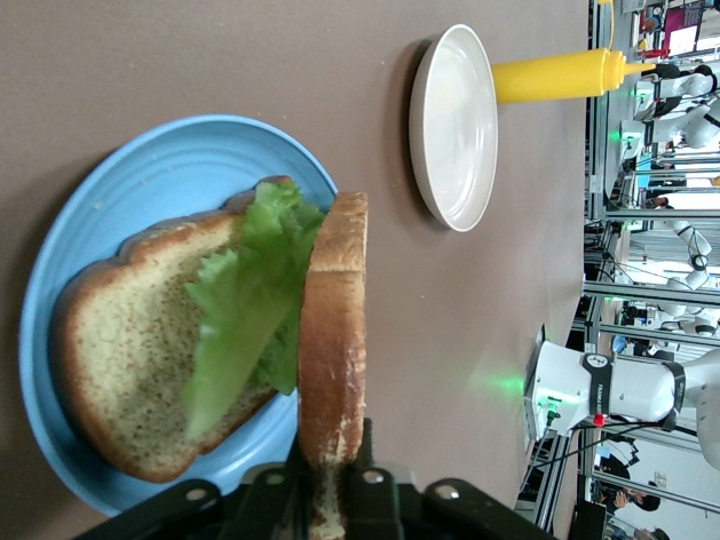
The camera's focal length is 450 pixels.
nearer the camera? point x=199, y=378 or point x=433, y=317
Point x=199, y=378
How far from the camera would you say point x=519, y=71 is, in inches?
About 20.2 inches
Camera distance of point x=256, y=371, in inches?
About 8.8 inches
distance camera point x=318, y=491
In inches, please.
About 4.8 inches
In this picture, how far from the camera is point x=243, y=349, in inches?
About 7.7 inches
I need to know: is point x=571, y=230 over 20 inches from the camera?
Yes
